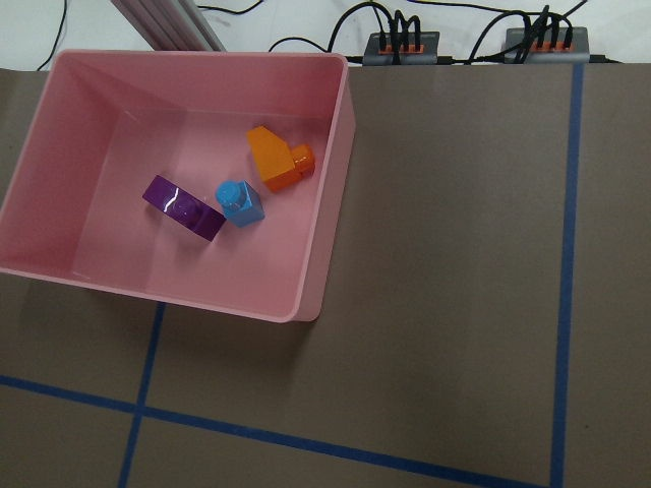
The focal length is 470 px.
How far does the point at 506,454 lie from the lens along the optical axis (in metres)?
0.395

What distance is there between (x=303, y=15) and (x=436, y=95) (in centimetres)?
30.6

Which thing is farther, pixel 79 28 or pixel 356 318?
pixel 79 28

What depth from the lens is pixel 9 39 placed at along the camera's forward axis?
32.97 inches

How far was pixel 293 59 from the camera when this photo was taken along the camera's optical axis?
0.430 m

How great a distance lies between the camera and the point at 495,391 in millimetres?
409

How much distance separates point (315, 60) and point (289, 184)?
0.132 meters

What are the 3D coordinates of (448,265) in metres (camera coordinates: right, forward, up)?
(0.115, 0.446, -0.022)

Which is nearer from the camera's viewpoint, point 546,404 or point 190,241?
point 546,404

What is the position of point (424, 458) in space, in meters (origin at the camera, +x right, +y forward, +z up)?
(0.085, 0.408, -0.187)

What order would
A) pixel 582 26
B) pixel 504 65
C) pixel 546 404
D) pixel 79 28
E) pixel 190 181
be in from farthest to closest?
pixel 79 28 → pixel 582 26 → pixel 190 181 → pixel 504 65 → pixel 546 404

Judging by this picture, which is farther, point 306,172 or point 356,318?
point 306,172

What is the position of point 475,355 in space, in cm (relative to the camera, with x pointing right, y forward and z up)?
(13.3, 42.0, -10.1)

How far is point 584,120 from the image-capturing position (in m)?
0.452

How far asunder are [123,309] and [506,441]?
1.324 ft

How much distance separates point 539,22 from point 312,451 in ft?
1.658

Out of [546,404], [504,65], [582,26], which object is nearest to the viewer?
[546,404]

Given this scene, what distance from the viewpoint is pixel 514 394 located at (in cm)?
40.5

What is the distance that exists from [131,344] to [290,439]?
0.656ft

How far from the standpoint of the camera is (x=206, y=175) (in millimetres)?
532

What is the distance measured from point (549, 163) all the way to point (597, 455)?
0.849 ft

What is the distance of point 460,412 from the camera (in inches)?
16.19

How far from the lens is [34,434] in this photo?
1.643 feet
